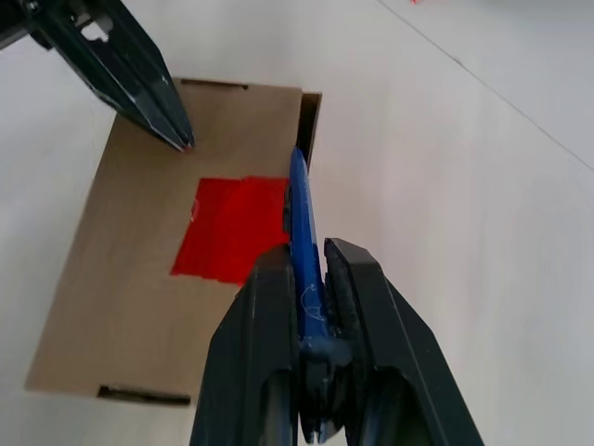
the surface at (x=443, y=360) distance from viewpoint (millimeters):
60
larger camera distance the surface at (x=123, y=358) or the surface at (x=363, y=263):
surface at (x=123, y=358)
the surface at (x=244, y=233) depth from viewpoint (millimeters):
133
